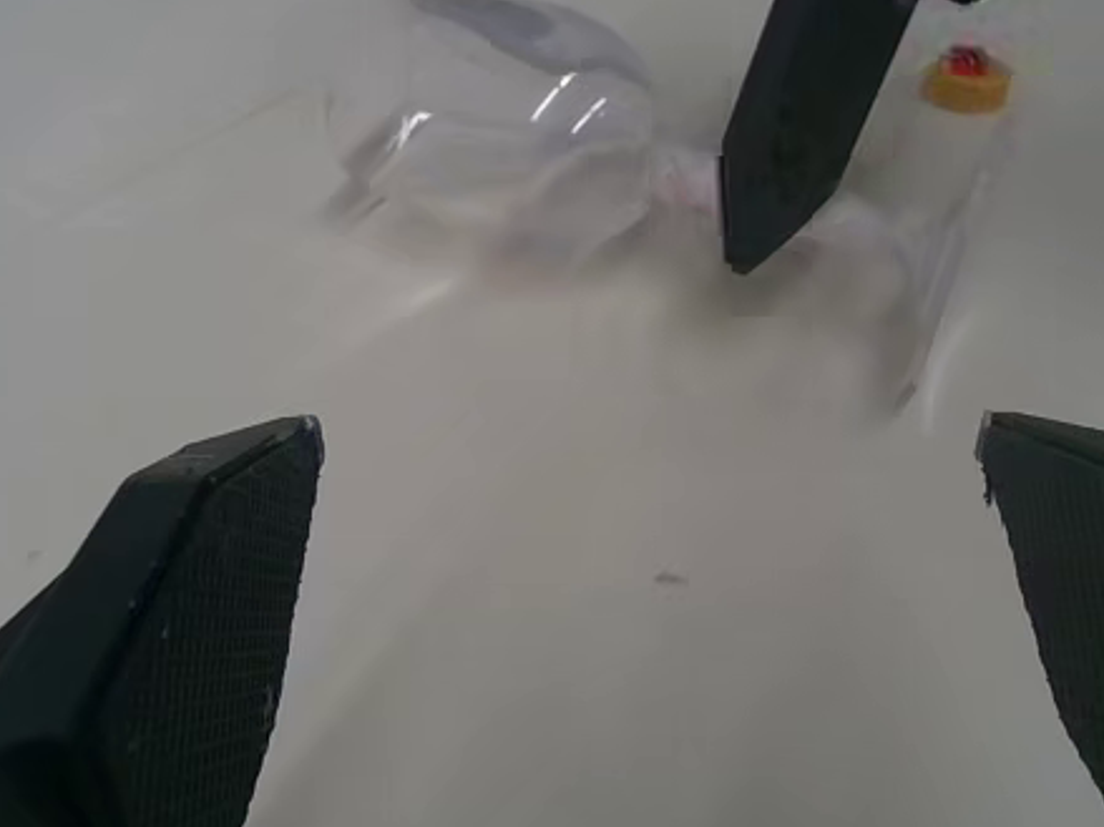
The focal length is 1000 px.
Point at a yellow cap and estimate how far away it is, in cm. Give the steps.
Pixel: (964, 81)
Endpoints: (925, 74), (1010, 84)
Size in pixels = √((1010 - 925)² + (84 - 74)²) = 86 px
Actual size ≈ 3.1 cm
Distance from the camera = focal length · actual size / size in pixels = 1000 · 3.1 / 86 = 36.0 cm
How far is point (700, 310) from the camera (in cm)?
27.1
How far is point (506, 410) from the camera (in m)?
0.241
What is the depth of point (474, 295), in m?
0.275
